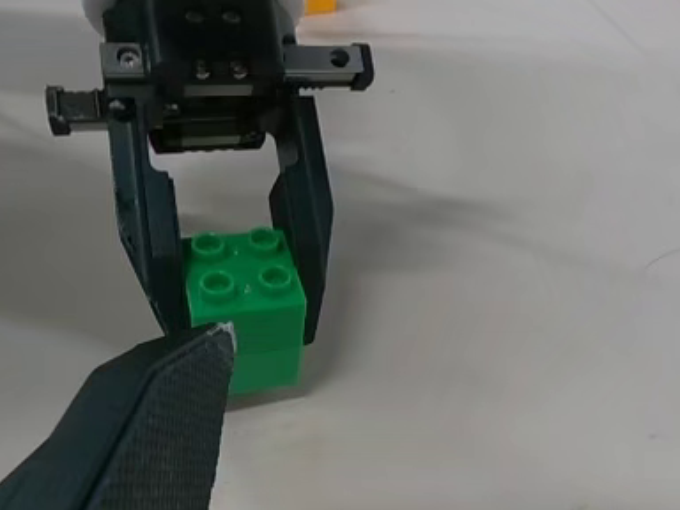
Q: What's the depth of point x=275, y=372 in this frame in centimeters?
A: 20.5 centimeters.
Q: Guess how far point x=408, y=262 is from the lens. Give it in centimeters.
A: 25.7 centimeters.
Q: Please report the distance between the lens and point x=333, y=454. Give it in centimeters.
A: 20.2 centimeters.
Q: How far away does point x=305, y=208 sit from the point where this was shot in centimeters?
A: 20.4 centimeters.
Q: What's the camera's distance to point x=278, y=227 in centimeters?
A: 21.9 centimeters.
